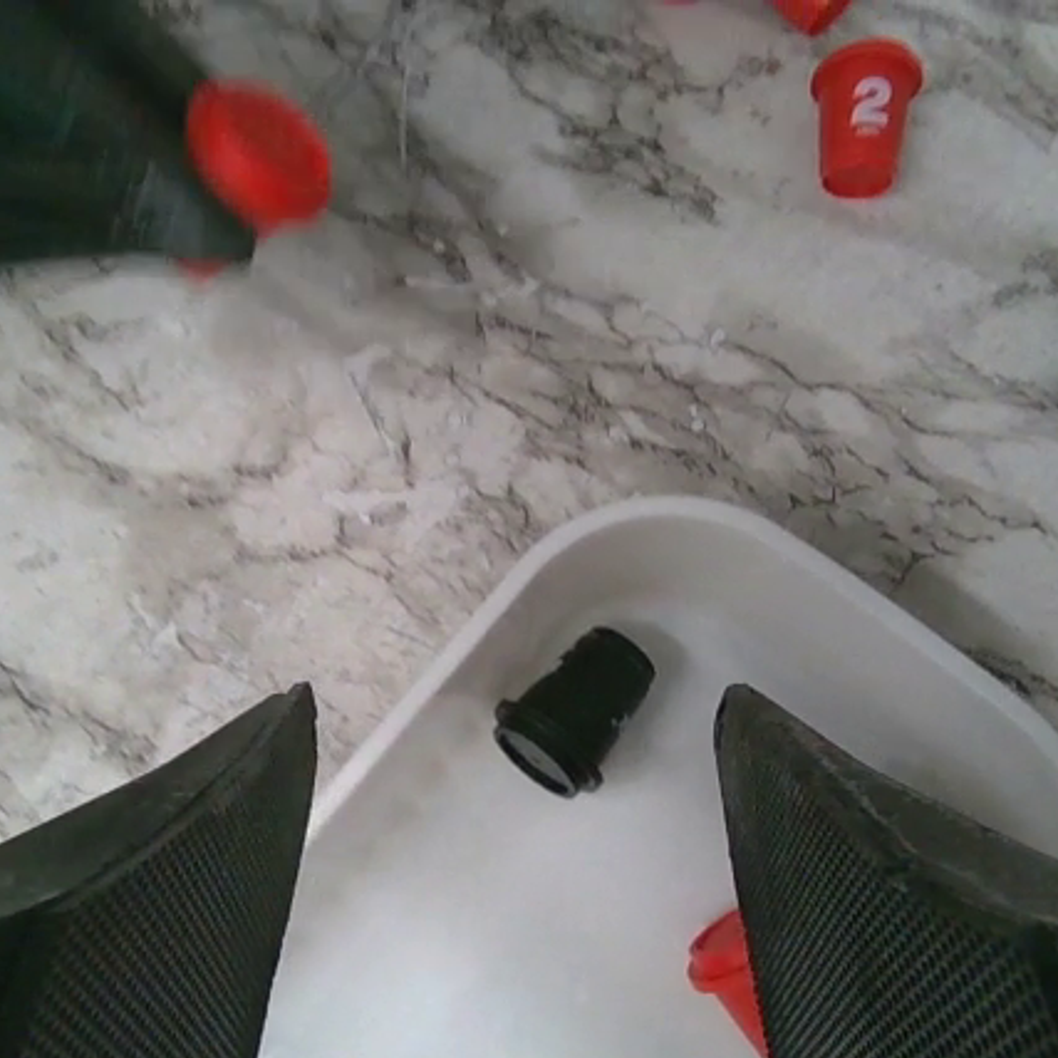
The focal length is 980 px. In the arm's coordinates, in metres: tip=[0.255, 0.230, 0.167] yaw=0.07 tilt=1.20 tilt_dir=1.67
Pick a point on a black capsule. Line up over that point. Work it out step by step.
Black capsule: pixel (576, 712)
Spot straight below the gripper: (545, 816)
Gap right in the image ~ 0.010 m
Gap up in the image ~ 0.025 m
Image right, in the arm's axes = (cos(yaw), sin(yaw)) = (cos(0.07), sin(0.07)) = (0.998, 0.070)
Image up, in the arm's axes = (-sin(yaw), cos(yaw)) = (-0.070, 0.998)
Move = gap right * image right + gap up * image up = 0.010 * (0.998, 0.070) + 0.025 * (-0.070, 0.998) = (0.008, 0.026) m
New position = tip + move = (0.255, 0.230) + (0.008, 0.026) = (0.263, 0.256) m
Distance to move = sqrt(0.008**2 + 0.026**2) = 0.027 m
Lined up to begin with (within 0.02 m)? 0.027 >= 0.02, so no
